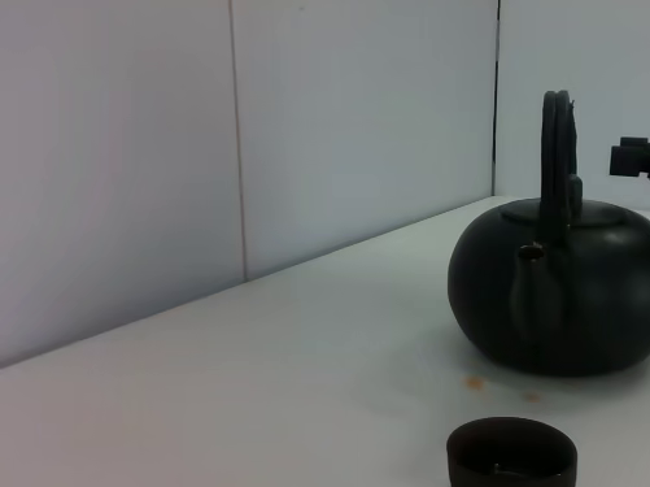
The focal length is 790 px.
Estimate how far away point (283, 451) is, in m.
0.375
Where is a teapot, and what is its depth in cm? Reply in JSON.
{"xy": [563, 282], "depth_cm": 41.5}
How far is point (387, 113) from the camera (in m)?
0.765
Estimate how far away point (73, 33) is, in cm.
49.0
